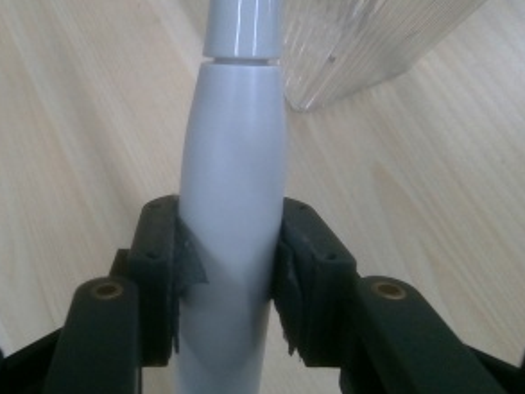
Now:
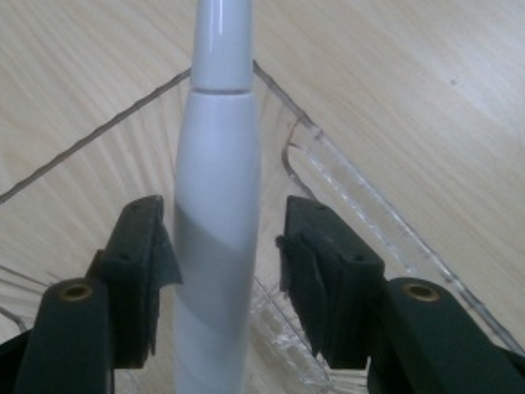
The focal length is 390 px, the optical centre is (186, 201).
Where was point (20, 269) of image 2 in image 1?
out of view
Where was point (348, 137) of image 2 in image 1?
out of view
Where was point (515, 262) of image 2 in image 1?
out of view
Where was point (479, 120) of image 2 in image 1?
out of view
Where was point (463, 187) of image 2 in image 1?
out of view
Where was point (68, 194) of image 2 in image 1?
out of view
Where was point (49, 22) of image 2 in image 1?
out of view
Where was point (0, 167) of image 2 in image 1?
out of view
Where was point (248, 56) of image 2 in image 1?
moved
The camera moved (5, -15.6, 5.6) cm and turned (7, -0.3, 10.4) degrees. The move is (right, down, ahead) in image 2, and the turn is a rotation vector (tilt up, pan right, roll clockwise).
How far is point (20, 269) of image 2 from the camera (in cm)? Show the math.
In image 1: out of view, so can't triangulate
Estimated depth: about 19.8 cm
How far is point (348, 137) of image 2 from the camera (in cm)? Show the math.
In image 1: out of view, so can't triangulate
Estimated depth: about 22.4 cm
